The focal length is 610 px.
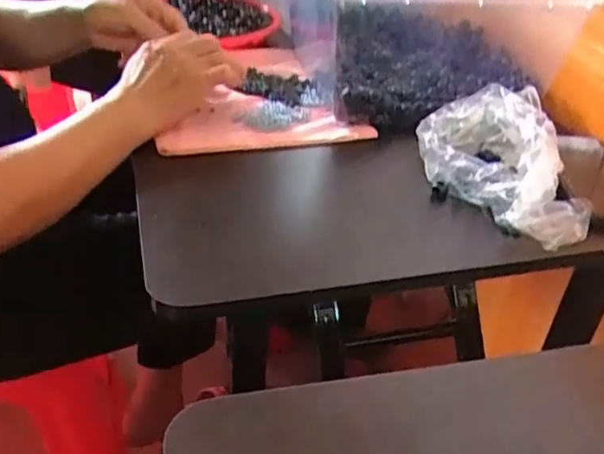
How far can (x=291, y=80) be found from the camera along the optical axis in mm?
799

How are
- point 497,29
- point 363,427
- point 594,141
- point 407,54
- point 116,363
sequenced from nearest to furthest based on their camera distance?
point 363,427 → point 594,141 → point 407,54 → point 497,29 → point 116,363

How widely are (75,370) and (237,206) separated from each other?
57.0 centimetres

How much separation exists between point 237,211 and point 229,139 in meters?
0.081

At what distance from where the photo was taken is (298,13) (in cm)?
86.4

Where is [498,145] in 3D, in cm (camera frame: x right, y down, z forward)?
(20.6, -8.5, 64.0)

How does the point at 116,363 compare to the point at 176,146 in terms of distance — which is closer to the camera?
the point at 176,146

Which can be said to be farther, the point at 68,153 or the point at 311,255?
the point at 311,255

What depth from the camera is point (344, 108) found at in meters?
0.685

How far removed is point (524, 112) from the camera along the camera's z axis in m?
0.597

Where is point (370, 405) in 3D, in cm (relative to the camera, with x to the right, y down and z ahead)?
(4.1, 10.8, 36.8)

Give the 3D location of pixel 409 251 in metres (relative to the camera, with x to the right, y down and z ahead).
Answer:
(0.114, 0.025, 0.647)

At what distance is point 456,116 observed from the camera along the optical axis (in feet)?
2.063

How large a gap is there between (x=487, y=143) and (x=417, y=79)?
0.174 meters

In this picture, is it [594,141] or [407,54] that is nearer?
[594,141]

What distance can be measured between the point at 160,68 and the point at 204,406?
1.258ft

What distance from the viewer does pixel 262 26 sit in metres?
0.938

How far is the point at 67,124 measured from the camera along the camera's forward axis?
0.610 meters

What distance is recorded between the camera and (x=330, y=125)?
2.293 ft

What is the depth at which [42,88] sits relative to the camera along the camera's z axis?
4.824ft

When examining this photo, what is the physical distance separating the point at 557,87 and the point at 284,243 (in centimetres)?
38.7

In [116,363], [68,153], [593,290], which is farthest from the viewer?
[116,363]

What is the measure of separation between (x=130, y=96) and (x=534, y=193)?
40.8cm
